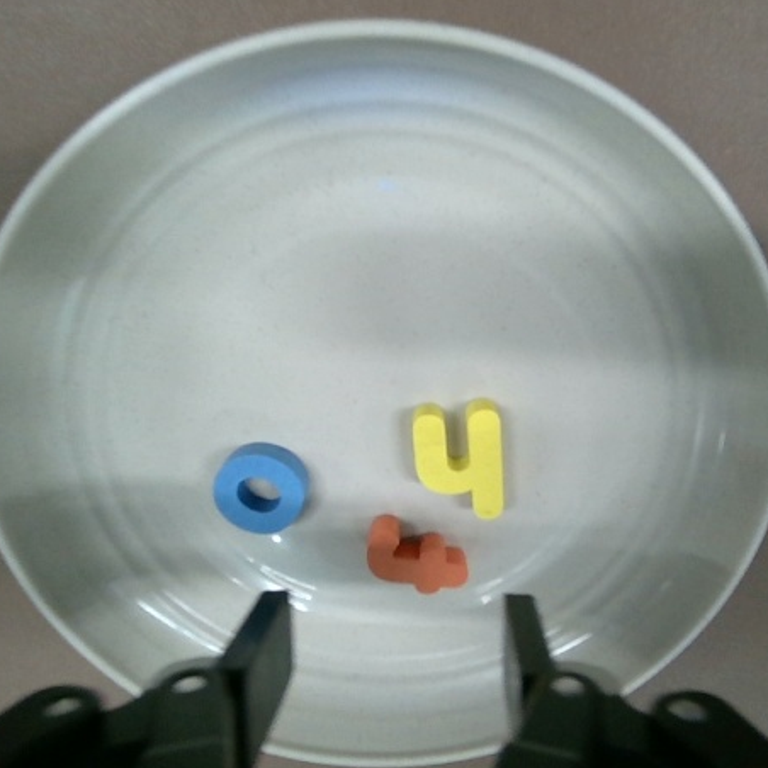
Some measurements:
1. How do I reposition the tool tip sideways and up or down so it's aimed at the beige plate at column 119, row 269?
You'd go 6.7 cm left and 8.9 cm up.
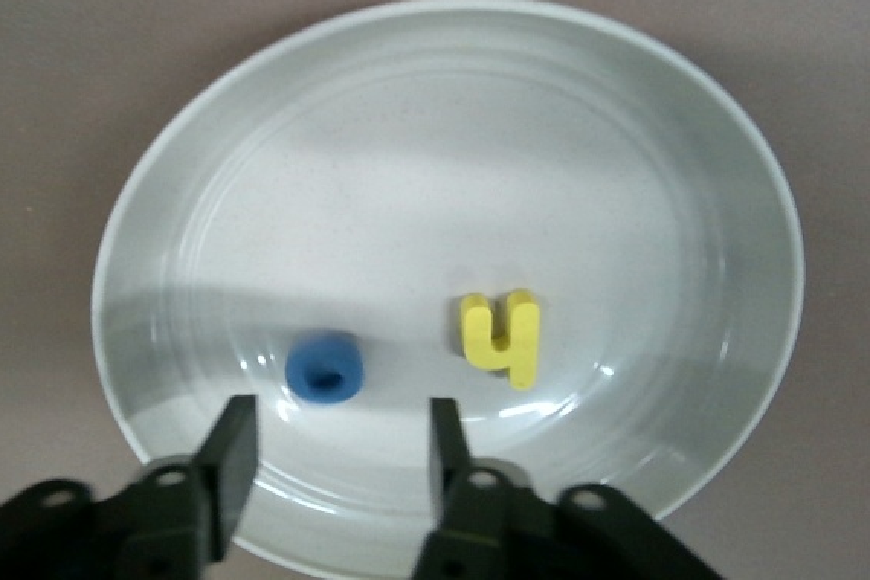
2. How do I reposition the tool tip sideways and up or down so it's aimed at the beige plate at column 397, row 107?
You'd go 1.4 cm right and 8.9 cm up.
